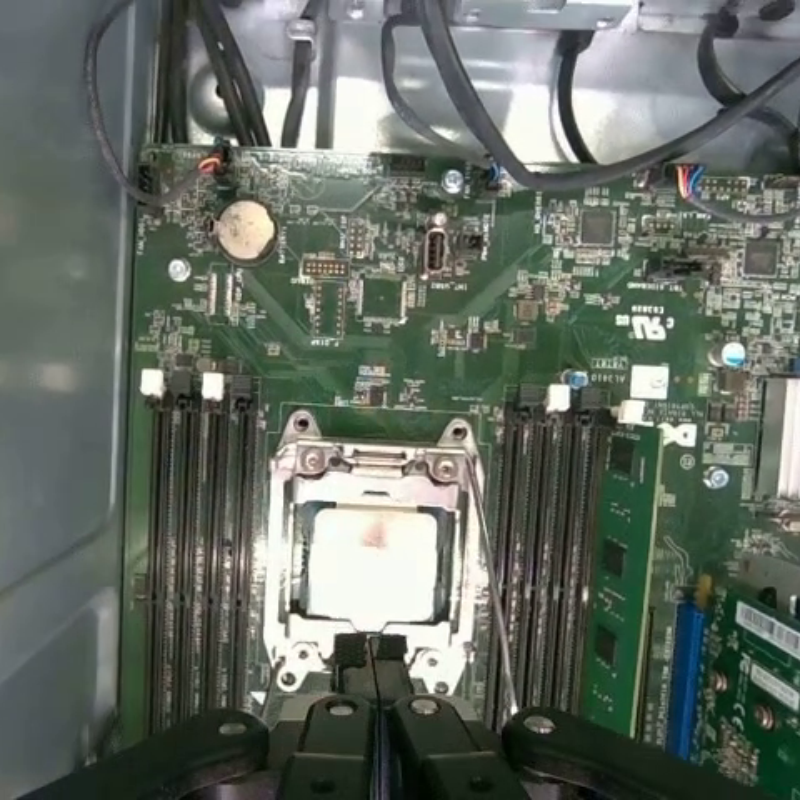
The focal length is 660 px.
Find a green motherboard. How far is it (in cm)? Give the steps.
Pixel: (597, 334)
Opposite edges: (129, 445), (761, 451)
Apparent size = sqrt((761 - 129)^2 + (451 - 445)^2) = 632 px
Real size: about 22.6 cm
Depth = focal length * real size / apparent size = 660 * 22.6 / 632 = 23.6 cm
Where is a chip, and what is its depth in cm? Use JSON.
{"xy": [597, 220], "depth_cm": 23.0}
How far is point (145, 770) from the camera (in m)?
0.093
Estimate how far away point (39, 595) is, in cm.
18.0
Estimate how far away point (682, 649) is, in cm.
23.3
